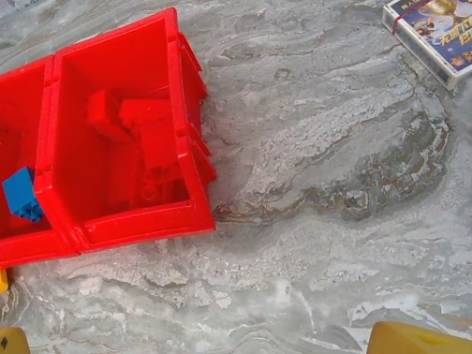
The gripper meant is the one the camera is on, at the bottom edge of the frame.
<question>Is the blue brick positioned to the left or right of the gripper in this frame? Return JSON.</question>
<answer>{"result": "left"}</answer>
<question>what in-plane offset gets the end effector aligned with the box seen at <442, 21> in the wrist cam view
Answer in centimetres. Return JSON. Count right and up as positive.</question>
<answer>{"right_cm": 18.9, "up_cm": 8.1}</answer>
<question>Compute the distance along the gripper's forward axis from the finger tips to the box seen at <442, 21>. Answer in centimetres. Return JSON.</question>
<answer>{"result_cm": 24.0}</answer>
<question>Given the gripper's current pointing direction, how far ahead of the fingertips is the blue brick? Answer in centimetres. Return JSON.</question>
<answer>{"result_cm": 24.5}</answer>
